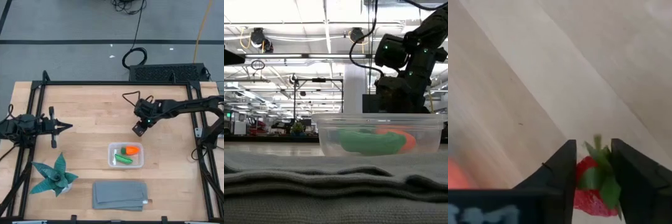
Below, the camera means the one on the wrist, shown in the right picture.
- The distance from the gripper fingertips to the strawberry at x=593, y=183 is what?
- The strawberry at x=593, y=183 is 1.9 centimeters away.
